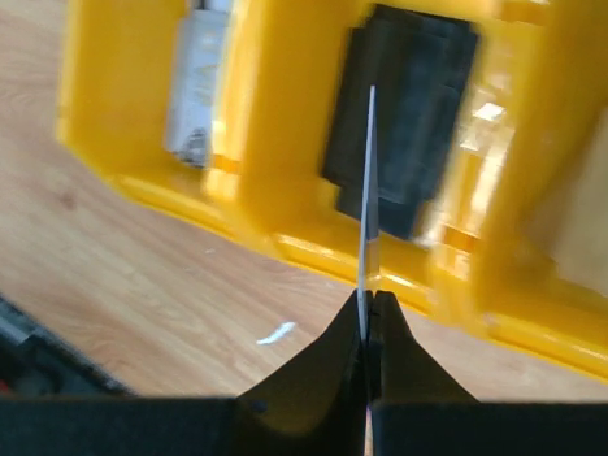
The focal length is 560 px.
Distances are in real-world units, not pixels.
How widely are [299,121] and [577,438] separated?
27.6cm

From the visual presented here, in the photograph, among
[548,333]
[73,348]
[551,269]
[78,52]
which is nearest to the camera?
[548,333]

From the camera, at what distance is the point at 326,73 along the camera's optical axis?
0.997 ft

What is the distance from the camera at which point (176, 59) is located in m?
0.374

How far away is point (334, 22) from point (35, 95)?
0.929 feet

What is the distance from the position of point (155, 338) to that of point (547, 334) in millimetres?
297

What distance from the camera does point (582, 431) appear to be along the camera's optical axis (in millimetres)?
30

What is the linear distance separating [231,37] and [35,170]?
28.7cm

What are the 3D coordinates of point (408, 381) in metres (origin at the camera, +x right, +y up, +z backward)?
(0.016, -0.023, -0.083)

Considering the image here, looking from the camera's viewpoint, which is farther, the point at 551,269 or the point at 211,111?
the point at 211,111

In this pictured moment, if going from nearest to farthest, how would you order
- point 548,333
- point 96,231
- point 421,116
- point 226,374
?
1. point 548,333
2. point 421,116
3. point 226,374
4. point 96,231

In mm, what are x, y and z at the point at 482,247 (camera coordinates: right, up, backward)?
(70, -8, -211)

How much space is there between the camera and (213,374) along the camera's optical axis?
40.8 centimetres

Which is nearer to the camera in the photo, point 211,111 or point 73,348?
point 211,111

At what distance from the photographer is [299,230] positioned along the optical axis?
30.8cm

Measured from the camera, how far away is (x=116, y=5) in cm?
33.3

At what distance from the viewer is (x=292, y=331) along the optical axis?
14.38 inches

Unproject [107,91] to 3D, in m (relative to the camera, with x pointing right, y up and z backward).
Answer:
(-0.111, 0.079, -0.346)

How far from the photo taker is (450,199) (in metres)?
0.215

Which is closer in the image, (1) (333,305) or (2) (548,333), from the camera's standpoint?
(2) (548,333)

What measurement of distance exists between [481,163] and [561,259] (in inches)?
3.47

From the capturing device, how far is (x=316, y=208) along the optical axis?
32.7cm

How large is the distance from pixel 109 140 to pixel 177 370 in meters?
0.173
